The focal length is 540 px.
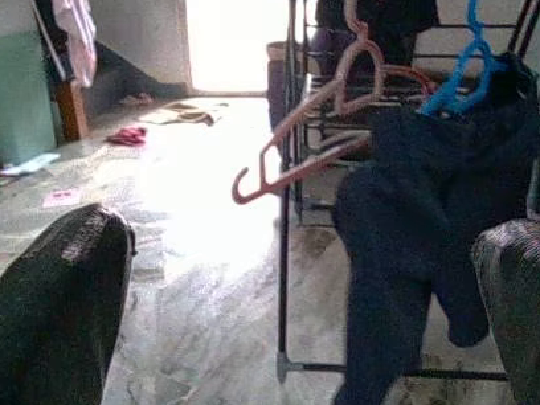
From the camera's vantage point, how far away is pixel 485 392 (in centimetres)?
108.4

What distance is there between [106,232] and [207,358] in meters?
1.156

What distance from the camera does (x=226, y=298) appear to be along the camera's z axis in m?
1.380

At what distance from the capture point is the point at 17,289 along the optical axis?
68 millimetres

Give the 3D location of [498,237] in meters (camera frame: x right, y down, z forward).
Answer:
(0.041, 0.006, 0.096)

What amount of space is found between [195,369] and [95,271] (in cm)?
113.8

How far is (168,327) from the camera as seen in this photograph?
1279mm

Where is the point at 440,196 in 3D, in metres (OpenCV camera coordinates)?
(0.162, -0.005, 0.514)

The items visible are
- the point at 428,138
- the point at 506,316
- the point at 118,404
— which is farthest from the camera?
the point at 118,404

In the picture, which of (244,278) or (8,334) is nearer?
(8,334)

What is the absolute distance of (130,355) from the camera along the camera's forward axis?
1192 millimetres

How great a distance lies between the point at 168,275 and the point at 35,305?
1.445 m

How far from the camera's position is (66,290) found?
0.071 m

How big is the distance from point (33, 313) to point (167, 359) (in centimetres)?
118.3

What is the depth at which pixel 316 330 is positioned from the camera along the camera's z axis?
4.147 ft

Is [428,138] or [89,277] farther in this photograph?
[428,138]

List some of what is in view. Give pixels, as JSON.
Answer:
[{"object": "blue hanger", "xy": [463, 61]}, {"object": "pink hangers", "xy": [320, 113]}, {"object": "dark garment", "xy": [420, 217]}]

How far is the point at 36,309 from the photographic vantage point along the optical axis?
6.6 centimetres
